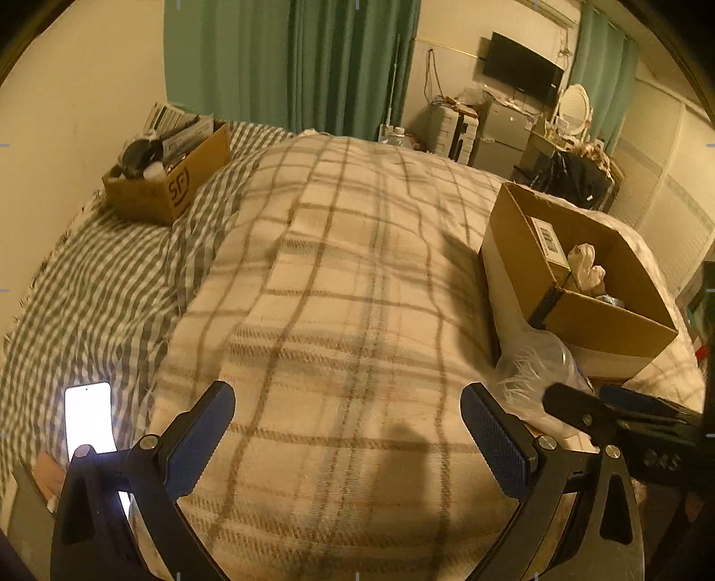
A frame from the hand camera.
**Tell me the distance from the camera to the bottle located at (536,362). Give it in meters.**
The depth of the bottle located at (536,362) is 0.152 meters.

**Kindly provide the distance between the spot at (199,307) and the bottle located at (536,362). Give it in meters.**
The distance of the spot at (199,307) from the bottle located at (536,362) is about 0.243 meters.

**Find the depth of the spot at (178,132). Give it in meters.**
The distance between the lens and the spot at (178,132) is 0.292 meters.

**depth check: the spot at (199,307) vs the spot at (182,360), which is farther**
Comparing the spot at (182,360) and the spot at (199,307), the more distant object is the spot at (199,307).

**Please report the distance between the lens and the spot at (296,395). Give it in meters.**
Looking through the camera, the spot at (296,395) is about 0.129 meters away.

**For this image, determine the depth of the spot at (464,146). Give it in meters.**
Looking through the camera, the spot at (464,146) is about 1.572 meters away.

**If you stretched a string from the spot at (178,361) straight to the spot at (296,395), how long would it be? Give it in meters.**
From the spot at (178,361) to the spot at (296,395) it is 0.092 meters.

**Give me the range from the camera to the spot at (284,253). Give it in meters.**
The depth of the spot at (284,253) is 0.202 meters.

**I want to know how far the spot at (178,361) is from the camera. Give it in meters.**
The depth of the spot at (178,361) is 0.156 meters.

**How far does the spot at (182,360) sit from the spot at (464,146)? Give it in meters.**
The actual distance between the spot at (464,146) and the spot at (182,360) is close to 2.051 meters.

